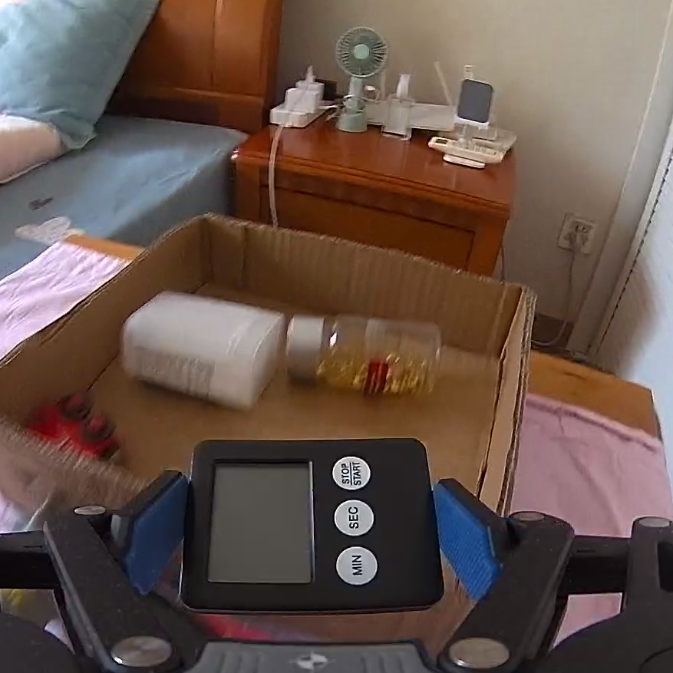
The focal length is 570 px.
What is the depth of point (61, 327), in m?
0.306
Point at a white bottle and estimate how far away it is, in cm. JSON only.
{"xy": [209, 348], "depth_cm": 32.1}
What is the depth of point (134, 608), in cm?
6.6
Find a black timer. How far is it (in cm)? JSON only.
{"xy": [290, 525], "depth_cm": 12.4}
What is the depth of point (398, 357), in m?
0.339
